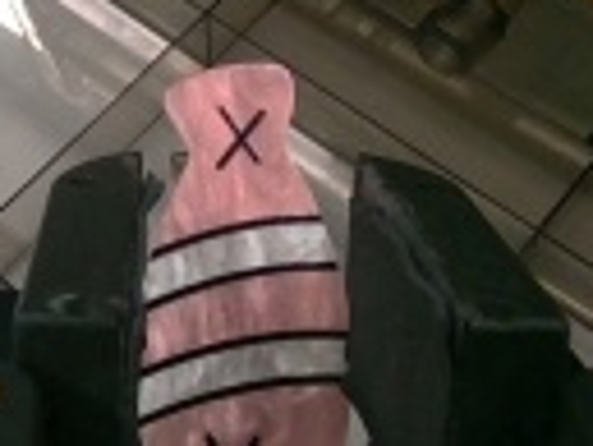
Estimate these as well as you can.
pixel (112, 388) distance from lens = 71 mm.
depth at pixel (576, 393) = 74 mm.
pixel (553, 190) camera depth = 195 mm.
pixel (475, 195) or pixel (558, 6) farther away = Pixel (475, 195).
